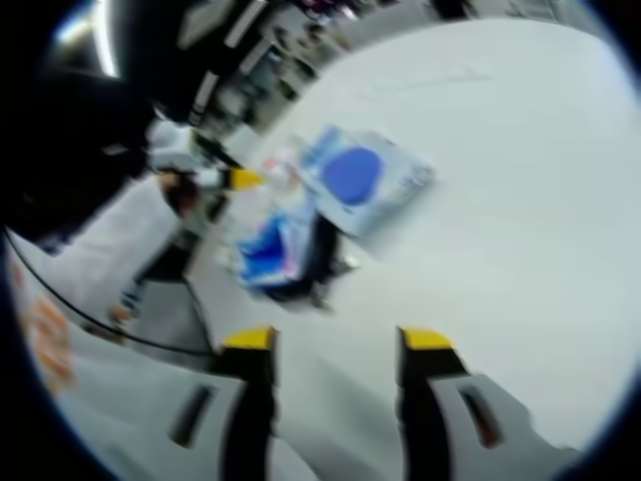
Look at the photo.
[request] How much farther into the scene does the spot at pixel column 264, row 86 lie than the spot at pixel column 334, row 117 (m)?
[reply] 2.92 meters
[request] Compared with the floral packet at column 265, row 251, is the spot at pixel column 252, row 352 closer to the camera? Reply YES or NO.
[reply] YES
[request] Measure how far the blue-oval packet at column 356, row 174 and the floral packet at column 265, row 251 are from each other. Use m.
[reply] 0.14 meters
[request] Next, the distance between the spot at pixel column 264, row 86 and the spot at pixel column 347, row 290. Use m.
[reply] 4.54 meters
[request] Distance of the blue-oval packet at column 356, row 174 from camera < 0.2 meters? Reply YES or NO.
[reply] NO
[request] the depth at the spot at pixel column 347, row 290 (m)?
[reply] 0.19 meters
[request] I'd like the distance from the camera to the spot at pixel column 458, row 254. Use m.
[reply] 0.14 meters
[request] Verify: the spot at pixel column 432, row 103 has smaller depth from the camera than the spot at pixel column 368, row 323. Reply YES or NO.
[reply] NO
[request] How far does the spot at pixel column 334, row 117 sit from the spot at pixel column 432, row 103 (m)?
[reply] 0.23 meters
